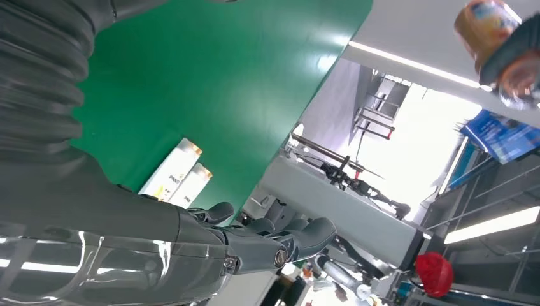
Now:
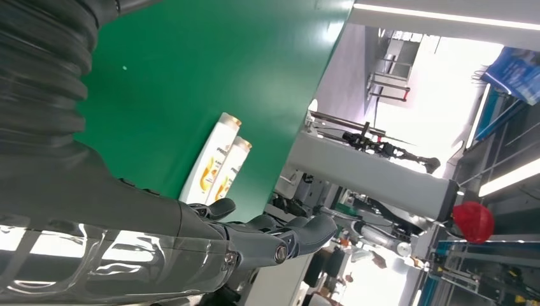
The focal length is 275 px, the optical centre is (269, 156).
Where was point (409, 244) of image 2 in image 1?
[369, 287]
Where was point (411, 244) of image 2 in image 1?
[371, 287]
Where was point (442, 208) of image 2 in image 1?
[405, 256]
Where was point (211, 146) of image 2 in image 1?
[163, 171]
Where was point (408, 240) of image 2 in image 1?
[369, 283]
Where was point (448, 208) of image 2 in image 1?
[412, 256]
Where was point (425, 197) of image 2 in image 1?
[390, 243]
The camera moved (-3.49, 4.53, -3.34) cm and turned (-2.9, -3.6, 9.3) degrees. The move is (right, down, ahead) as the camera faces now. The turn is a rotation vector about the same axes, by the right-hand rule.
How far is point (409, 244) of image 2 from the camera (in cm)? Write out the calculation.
Match in image 1: (369, 287)
Lens distortion: small
With the camera's turn undone = (369, 287) rotated by (2.9, 3.6, -9.3) degrees = (406, 254)
Disparity in y = 254 - 244 = 10 px
Pixels from centre = 254 - 156 = 98 px
Depth = (focal length × move down - pixels from centre × move ahead) / disparity = (275 × 4.53 - 98 × (-3.34)) / 10 = (1245.75 - (-327.32)) / 10 = 1573.07 / 10 = 157.3 cm
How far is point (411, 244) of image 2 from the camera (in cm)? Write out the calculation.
Match in image 1: (371, 287)
Lens distortion: small
With the camera's turn undone = (371, 287) rotated by (2.9, 3.6, -9.3) degrees = (408, 254)
Disparity in y = 254 - 244 = 10 px
Pixels from centre = 254 - 156 = 98 px
Depth = (focal length × move down - pixels from centre × move ahead) / disparity = (275 × 4.53 - 98 × (-3.34)) / 10 = (1245.75 - (-327.32)) / 10 = 1573.07 / 10 = 157.3 cm
